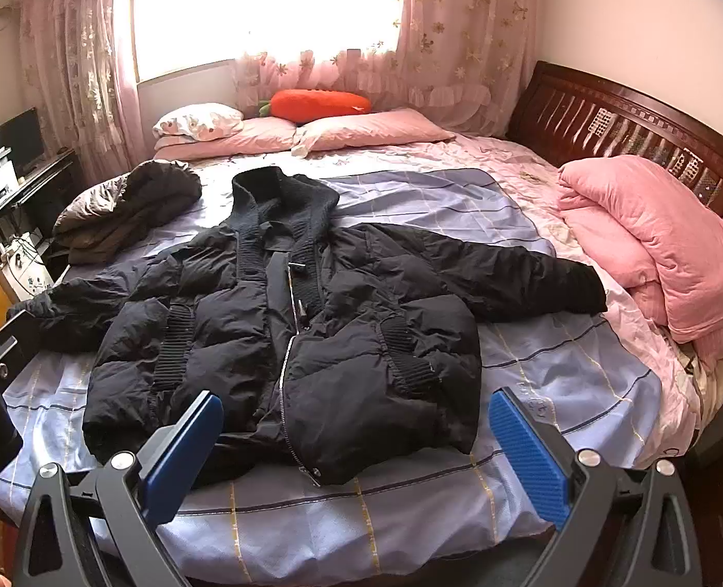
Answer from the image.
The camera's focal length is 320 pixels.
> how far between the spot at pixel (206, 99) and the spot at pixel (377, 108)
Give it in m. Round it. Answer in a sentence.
The straight-line distance between the spot at pixel (206, 99) and the spot at pixel (377, 108) is 0.9 meters.
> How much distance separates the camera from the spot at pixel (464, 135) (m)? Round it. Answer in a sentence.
From where the picture was taken, the spot at pixel (464, 135) is about 1.5 meters away.
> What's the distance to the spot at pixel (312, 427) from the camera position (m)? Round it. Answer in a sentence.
The photo places the spot at pixel (312, 427) at a depth of 0.3 meters.
